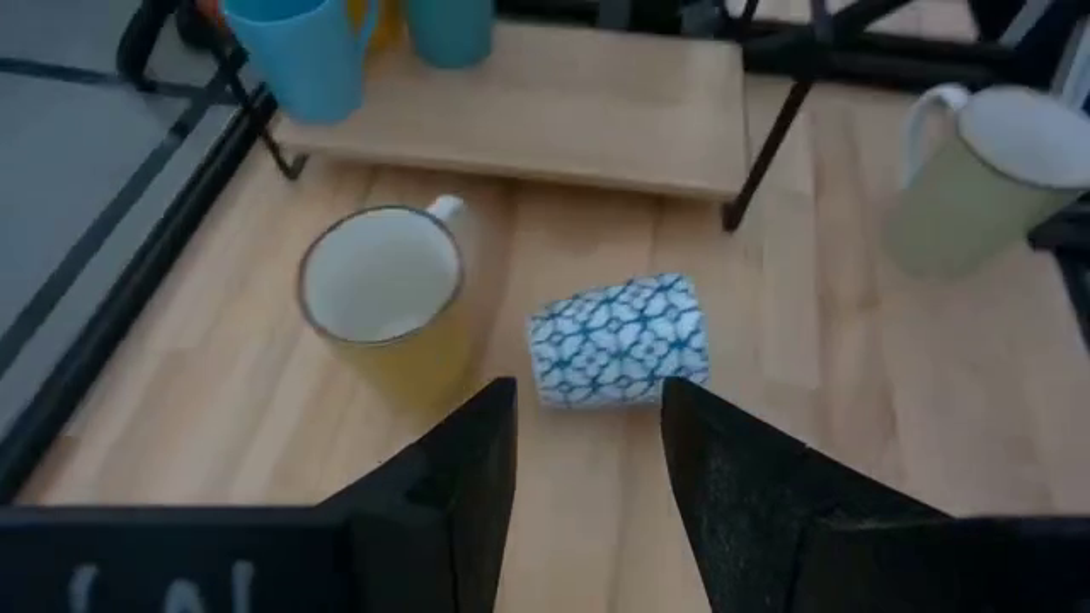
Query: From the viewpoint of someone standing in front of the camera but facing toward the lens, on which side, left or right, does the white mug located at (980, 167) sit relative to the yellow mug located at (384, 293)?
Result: left
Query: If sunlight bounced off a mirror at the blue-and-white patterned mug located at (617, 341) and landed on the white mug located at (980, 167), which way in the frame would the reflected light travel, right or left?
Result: right
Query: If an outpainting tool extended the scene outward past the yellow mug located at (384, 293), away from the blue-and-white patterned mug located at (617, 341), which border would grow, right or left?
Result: left
